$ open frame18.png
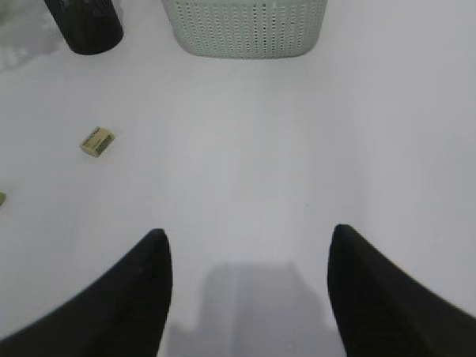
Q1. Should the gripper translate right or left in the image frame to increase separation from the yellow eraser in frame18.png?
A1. right

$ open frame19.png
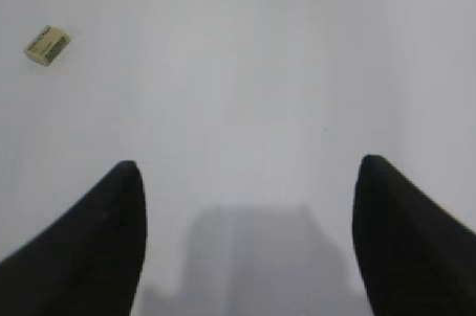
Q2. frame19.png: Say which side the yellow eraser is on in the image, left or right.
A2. left

